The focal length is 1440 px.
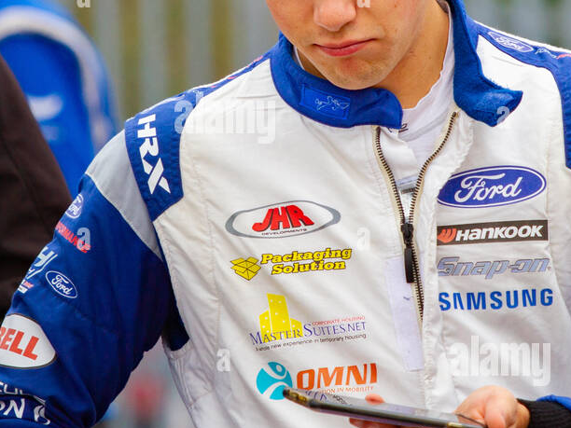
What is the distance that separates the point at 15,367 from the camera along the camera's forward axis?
2.46m

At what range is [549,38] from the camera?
859cm

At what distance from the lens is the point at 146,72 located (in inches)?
320

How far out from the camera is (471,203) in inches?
96.1

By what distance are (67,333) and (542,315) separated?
0.80m

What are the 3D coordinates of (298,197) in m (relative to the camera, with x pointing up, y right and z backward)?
(0.03, 0.02, -2.48)

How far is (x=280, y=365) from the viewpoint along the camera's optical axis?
246 centimetres

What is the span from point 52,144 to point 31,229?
2.78ft

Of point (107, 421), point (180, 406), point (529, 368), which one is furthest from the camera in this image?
point (180, 406)

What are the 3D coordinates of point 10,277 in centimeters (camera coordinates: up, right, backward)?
(-13, -58, -304)

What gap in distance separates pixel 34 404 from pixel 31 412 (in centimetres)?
2

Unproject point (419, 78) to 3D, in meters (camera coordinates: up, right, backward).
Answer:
(0.24, 0.24, -2.55)

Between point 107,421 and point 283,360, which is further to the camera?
point 107,421

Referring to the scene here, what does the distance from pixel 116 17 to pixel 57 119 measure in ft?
14.5

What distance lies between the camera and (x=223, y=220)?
2.49m

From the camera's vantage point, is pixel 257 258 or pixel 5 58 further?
pixel 5 58

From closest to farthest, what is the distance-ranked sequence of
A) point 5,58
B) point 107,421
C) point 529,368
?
point 529,368 → point 5,58 → point 107,421

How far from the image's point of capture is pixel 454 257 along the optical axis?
243 cm

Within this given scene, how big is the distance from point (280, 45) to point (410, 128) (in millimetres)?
293

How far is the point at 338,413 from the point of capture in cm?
208

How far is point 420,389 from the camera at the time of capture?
2.40 metres

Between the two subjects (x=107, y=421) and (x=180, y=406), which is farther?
(x=180, y=406)

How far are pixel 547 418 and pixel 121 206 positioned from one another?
81 centimetres
